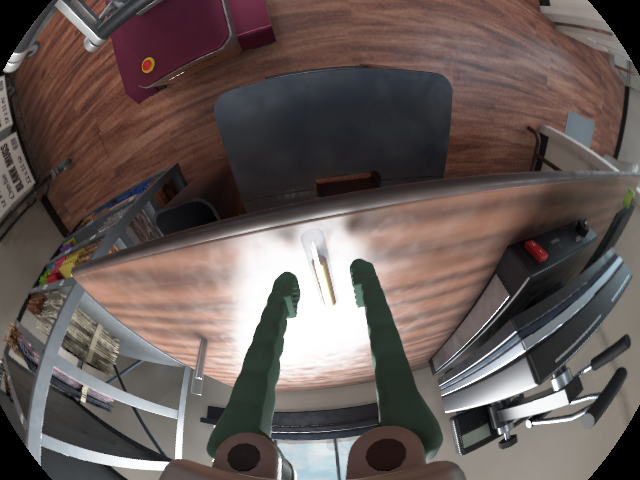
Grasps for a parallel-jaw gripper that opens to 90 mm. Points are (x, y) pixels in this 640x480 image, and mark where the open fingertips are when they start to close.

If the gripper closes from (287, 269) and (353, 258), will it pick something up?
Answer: Yes

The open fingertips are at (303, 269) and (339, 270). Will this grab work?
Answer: Yes

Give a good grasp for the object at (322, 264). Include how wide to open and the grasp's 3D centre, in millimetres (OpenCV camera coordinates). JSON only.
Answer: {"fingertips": [[307, 281], [342, 275]], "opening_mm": 35, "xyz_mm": [5, 37, 208]}

